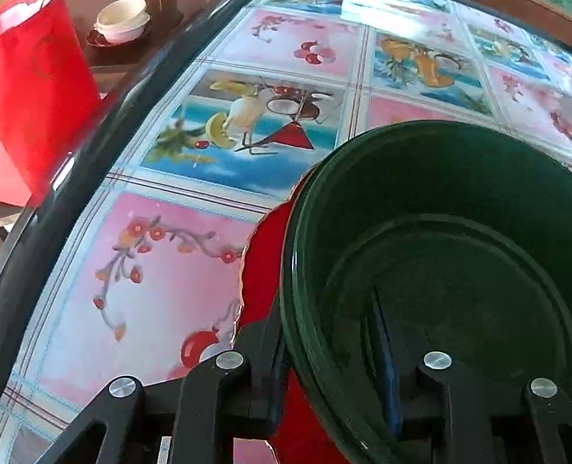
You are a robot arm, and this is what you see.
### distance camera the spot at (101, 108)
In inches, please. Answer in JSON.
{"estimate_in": 9.7}

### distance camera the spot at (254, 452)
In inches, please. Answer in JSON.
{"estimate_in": 5.2}

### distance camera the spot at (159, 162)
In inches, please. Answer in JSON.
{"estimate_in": 8.8}

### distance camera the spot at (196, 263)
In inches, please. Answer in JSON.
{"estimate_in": 7.3}

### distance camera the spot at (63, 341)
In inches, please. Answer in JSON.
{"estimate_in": 5.9}

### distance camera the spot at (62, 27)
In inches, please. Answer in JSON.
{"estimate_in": 15.8}

